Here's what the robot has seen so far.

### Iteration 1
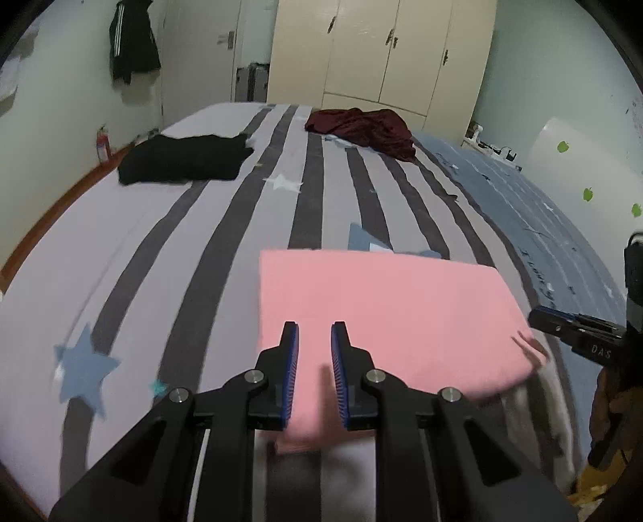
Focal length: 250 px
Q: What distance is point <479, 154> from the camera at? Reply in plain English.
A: Looks like 105.3cm.
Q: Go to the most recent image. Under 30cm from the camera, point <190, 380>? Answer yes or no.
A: Yes.
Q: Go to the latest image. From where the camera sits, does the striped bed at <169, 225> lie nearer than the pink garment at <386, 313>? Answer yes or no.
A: No.

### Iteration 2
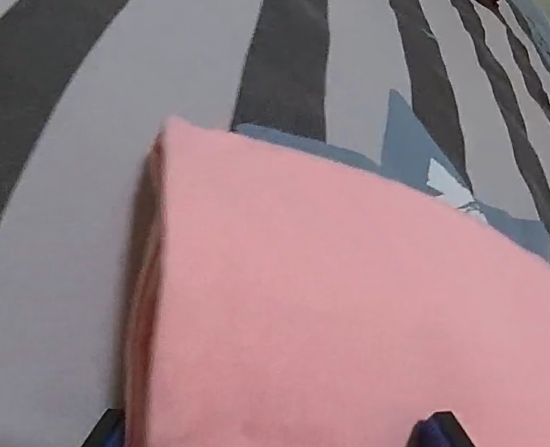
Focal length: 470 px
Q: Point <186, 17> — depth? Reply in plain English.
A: 19.7cm or so.
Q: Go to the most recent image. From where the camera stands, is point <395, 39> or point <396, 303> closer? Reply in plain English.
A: Point <396, 303> is closest.
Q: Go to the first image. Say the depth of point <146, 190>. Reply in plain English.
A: 37.1cm.
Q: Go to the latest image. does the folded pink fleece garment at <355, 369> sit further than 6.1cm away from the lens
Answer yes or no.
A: Yes.
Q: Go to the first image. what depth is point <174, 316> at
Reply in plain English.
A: Around 21.8cm.
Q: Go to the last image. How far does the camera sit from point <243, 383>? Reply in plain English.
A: Looks like 9.8cm.
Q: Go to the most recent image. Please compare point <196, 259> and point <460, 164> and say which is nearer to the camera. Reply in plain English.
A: It's point <196, 259>.
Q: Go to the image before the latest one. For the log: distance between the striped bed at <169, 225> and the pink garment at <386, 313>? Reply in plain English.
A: Roughly 30.6cm in a straight line.
